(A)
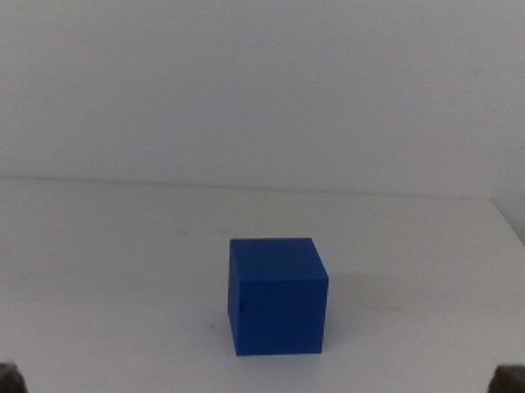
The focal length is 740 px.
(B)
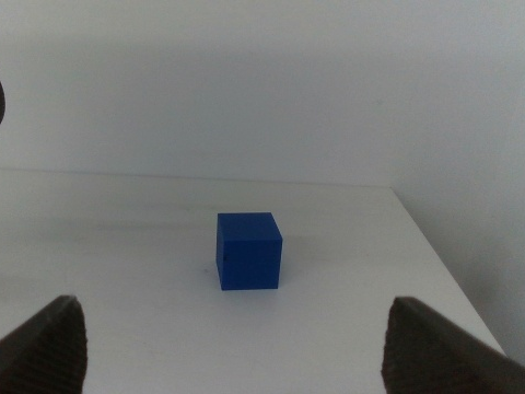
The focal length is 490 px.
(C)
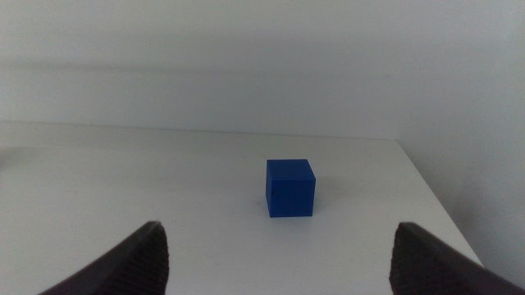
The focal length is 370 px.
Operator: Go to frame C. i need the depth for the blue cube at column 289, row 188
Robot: 0.415 m
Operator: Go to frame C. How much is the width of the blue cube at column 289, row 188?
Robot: 0.055 m
